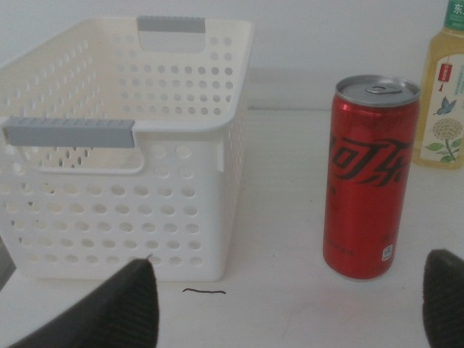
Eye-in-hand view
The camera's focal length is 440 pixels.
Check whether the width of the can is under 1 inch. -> no
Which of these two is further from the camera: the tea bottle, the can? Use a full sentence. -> Between the tea bottle and the can, the object deeper in the scene is the tea bottle.
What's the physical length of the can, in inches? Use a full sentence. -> Tip to tip, the can measures about 5.9 inches.
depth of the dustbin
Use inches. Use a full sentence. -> The dustbin appears at a camera distance of 11.2 inches.
